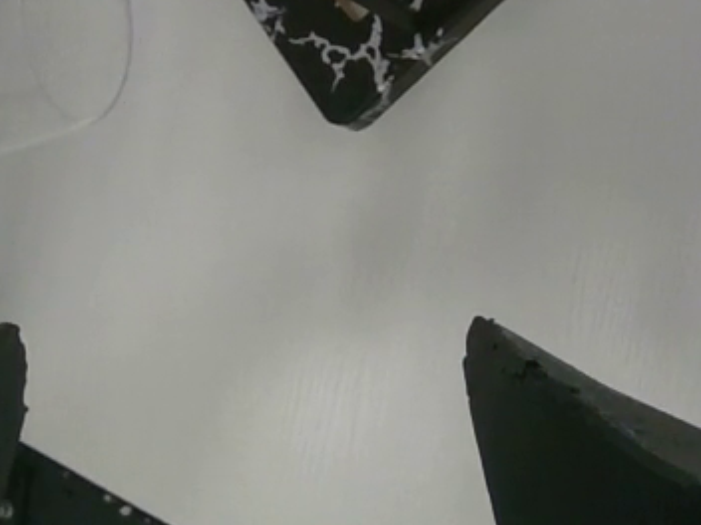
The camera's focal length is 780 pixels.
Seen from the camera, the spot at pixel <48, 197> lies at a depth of 57 centimetres.
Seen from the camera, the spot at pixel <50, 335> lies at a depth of 56 centimetres.
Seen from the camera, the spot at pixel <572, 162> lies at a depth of 37 centimetres.
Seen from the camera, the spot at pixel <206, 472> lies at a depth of 48 centimetres.
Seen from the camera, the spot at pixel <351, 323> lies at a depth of 43 centimetres.
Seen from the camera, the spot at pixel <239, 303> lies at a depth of 47 centimetres.
